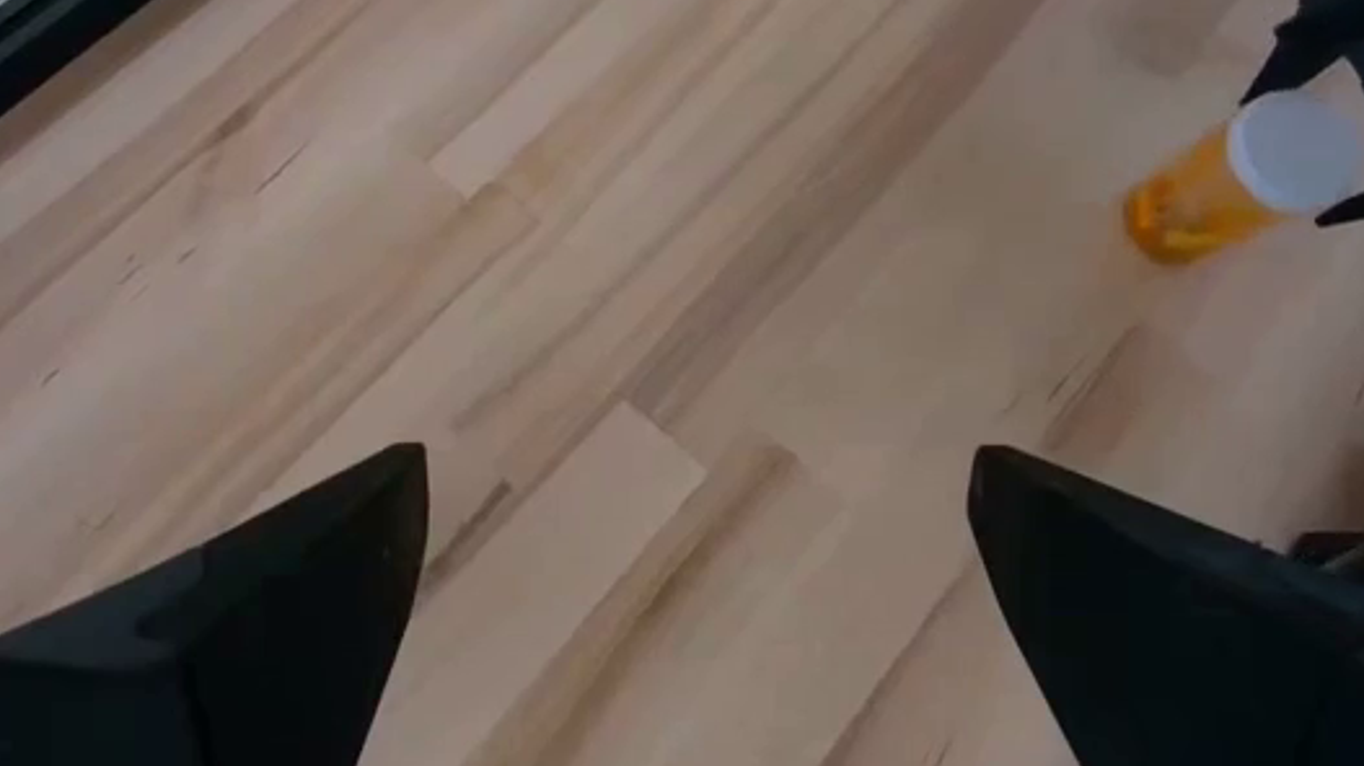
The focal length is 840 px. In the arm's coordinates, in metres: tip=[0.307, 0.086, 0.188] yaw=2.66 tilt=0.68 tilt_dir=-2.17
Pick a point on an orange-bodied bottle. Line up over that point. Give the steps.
Orange-bodied bottle: at (1272, 166)
Spot straight below the gripper: (615, 579)
Offset right in the picture ≈ 0.218 m
Offset up in the picture ≈ 0.130 m
Picture right, in the arm's axes = (cos(yaw), sin(yaw)) = (cos(2.66), sin(2.66)) = (-0.886, 0.463)
Picture up, in the arm's axes = (-sin(yaw), cos(yaw)) = (-0.463, -0.886)
Move = offset right × picture right + offset up × picture up = 0.218 × (-0.886, 0.463) + 0.130 × (-0.463, -0.886) = (-0.253, -0.014) m
Target = tip + move = (0.307, 0.086) + (-0.253, -0.014) = (0.054, 0.072) m
Distance to move = √((-0.253)² + (-0.014)²) = 0.253 m
Lined up already (within 0.02 m)? 0.253 ≥ 0.02, so no
